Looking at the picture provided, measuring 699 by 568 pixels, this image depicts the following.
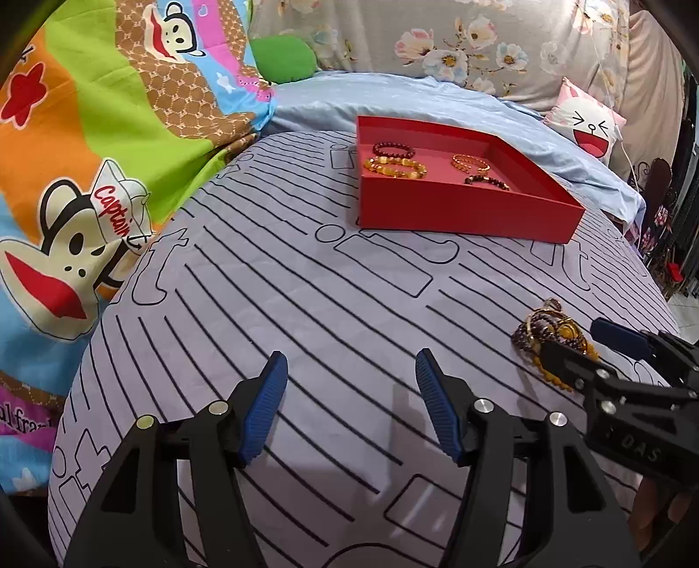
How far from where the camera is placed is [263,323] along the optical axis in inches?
6.35

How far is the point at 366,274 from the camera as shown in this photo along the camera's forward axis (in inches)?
7.55

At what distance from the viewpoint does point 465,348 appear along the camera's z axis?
153 millimetres

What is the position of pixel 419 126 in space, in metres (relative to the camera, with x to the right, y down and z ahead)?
(0.109, -0.245, 0.358)

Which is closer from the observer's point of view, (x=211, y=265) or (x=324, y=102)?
(x=211, y=265)

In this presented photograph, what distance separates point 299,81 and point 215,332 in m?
1.083

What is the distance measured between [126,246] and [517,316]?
0.397 metres

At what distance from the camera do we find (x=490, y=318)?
0.551 feet

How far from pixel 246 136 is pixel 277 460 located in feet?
1.662

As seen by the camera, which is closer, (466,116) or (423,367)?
(423,367)

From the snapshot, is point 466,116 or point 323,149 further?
point 466,116

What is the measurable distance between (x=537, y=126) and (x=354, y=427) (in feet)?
3.820

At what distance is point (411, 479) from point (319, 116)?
1.942ft

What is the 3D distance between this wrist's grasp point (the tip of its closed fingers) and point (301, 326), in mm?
43

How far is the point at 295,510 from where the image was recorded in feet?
0.293

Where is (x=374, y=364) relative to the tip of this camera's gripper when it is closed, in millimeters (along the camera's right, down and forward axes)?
(14, 11, 16)

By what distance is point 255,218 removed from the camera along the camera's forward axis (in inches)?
9.31

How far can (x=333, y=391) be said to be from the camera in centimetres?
13.5

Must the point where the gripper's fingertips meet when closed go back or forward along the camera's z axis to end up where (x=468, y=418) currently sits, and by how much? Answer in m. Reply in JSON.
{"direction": "back", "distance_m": 0.059}

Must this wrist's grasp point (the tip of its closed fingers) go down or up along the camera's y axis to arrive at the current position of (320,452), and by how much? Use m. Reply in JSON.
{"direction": "down", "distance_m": 0.047}

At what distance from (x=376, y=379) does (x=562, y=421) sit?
99 mm

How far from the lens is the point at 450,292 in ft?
0.601

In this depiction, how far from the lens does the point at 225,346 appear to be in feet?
0.485

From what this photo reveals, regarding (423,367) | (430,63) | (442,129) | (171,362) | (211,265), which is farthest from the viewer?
(430,63)

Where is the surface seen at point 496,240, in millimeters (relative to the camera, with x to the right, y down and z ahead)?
(140, -41, 226)

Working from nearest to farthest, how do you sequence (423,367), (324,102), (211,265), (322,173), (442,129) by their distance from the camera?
(423,367) < (211,265) < (322,173) < (442,129) < (324,102)

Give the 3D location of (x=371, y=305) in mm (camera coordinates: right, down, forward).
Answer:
(14, 14, 174)
